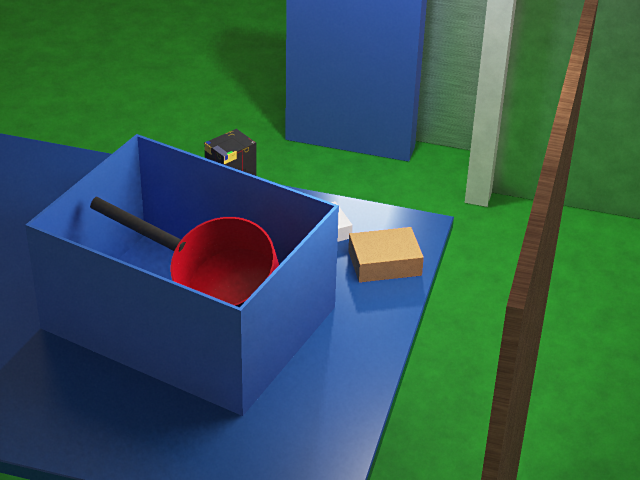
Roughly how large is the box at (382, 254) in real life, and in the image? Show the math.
Actual size ≈ 12.4 cm
Edges: (351, 258), (420, 250)
Size in pixels = √((420 - 351)² + (258 - 250)²) = 69 px
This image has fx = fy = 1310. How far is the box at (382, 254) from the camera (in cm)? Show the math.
Distance from the camera = focal length × actual size / size in pixels = 1310 × 12.4 / 69 = 235.4 cm
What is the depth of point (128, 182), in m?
2.297
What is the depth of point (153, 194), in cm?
233.5
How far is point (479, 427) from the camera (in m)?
3.104
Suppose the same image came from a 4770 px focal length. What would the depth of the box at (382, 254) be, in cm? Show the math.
Distance from the camera = focal length × actual size / size in pixels = 4770 × 12.4 / 69 = 857.2 cm
